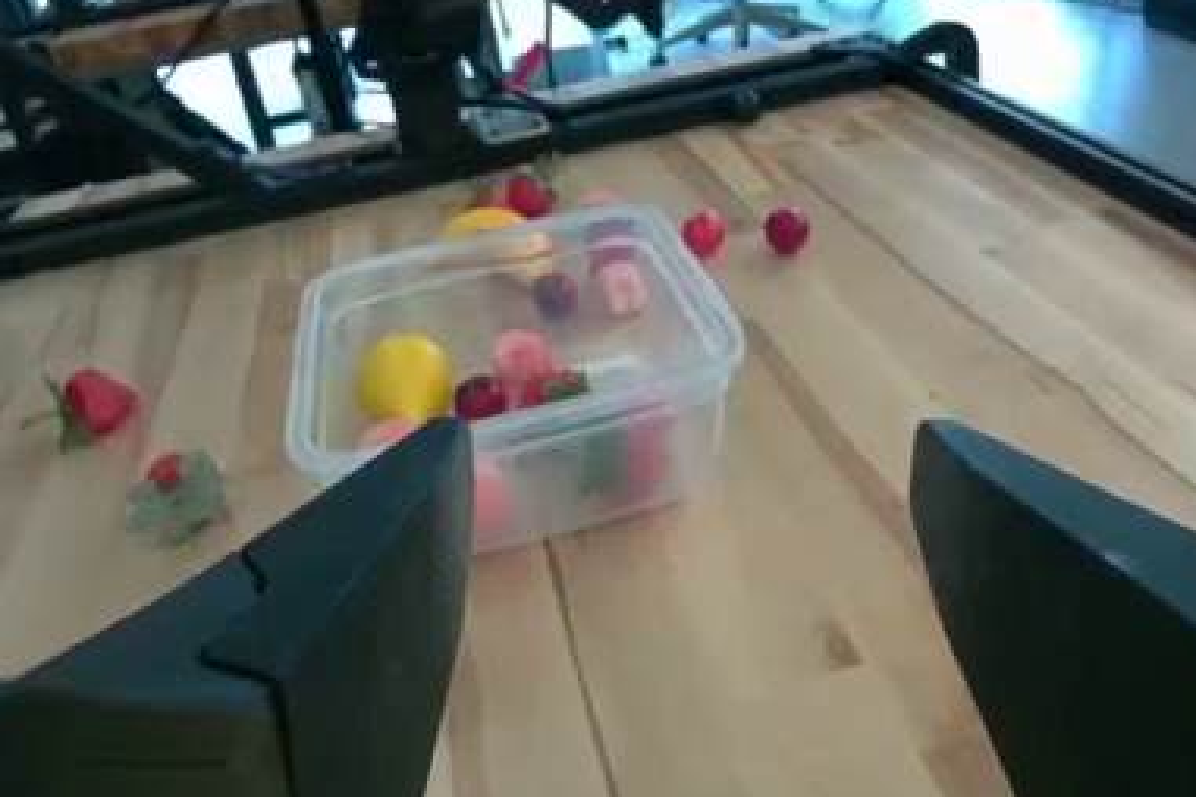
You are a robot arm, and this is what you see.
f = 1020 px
<question>From the camera's view, the space between the lemon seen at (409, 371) and the pink berry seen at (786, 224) lies on which side of the pink berry, left or right?</question>
<answer>left</answer>
<question>Which way, left or right in the image, would the lemon be shoved if the pink berry were pushed straight into it?</question>
<answer>left</answer>
